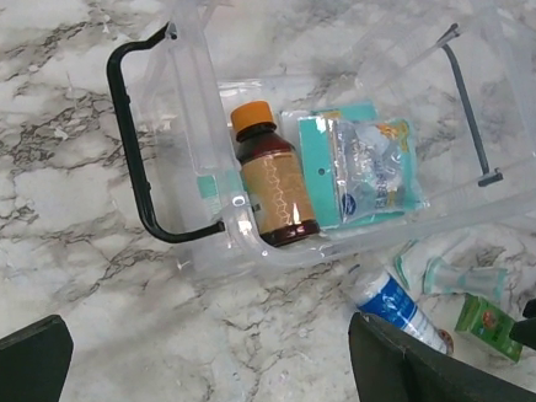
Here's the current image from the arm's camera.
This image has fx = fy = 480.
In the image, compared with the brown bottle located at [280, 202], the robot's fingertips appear lower.
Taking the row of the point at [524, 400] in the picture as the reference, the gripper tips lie above it.
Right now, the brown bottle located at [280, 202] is 0.18 m from the gripper tips.
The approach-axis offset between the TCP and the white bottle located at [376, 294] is 0.13 m.
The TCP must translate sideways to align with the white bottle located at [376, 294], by 0.11 m to the right.
